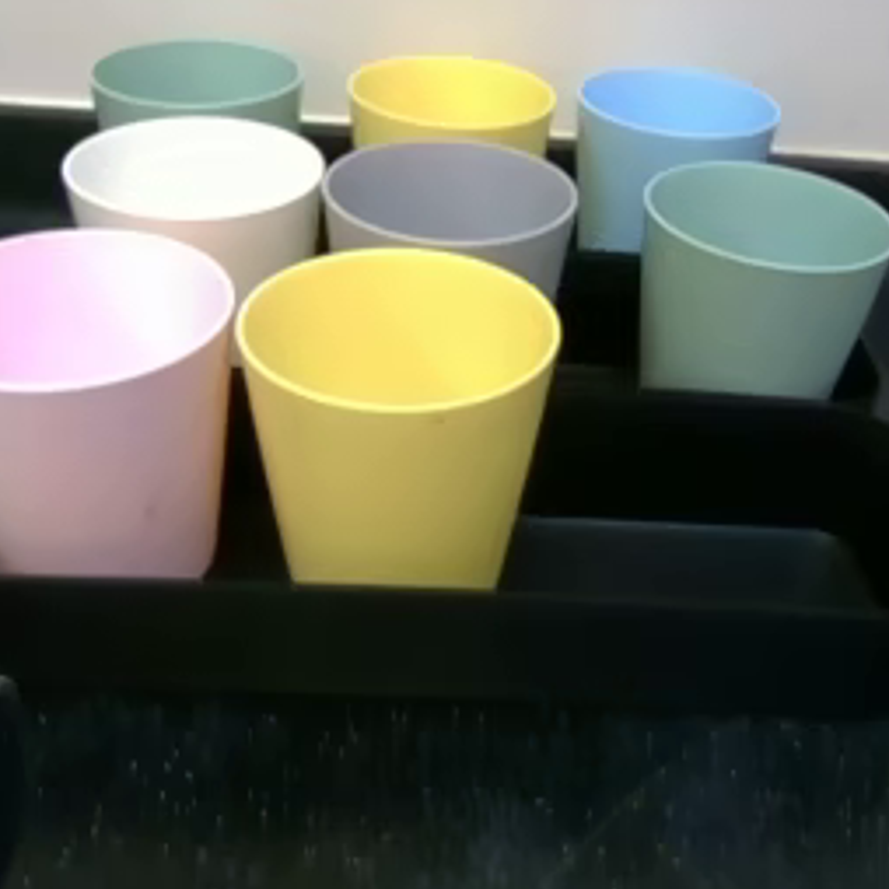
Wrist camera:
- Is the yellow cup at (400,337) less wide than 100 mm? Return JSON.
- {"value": true}
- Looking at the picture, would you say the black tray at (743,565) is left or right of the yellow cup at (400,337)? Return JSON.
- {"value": "right"}
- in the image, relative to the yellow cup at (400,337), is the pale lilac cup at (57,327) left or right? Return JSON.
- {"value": "left"}
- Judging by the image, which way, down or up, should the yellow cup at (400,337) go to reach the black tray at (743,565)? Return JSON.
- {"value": "down"}
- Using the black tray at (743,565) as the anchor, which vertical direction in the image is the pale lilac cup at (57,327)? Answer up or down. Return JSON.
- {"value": "up"}
